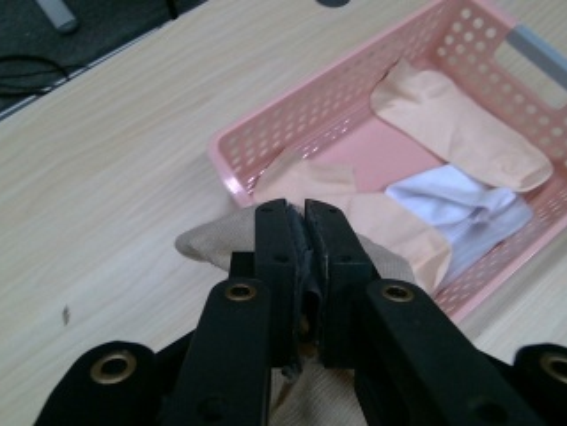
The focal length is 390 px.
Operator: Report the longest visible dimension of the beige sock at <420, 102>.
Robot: 177 mm
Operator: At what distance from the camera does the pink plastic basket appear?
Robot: 383 mm
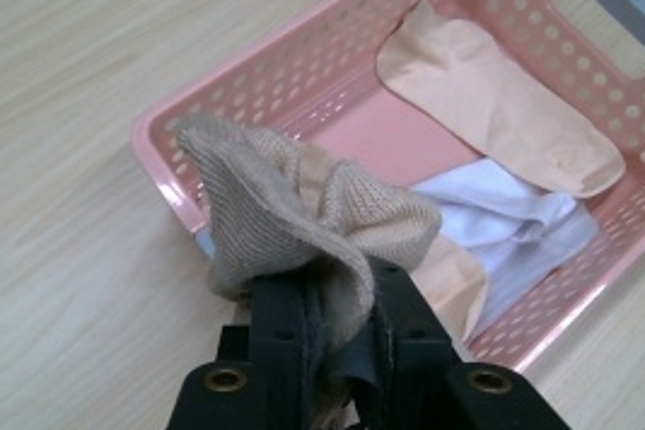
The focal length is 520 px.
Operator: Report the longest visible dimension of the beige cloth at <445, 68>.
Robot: 179 mm
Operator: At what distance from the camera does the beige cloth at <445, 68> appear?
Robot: 373 mm
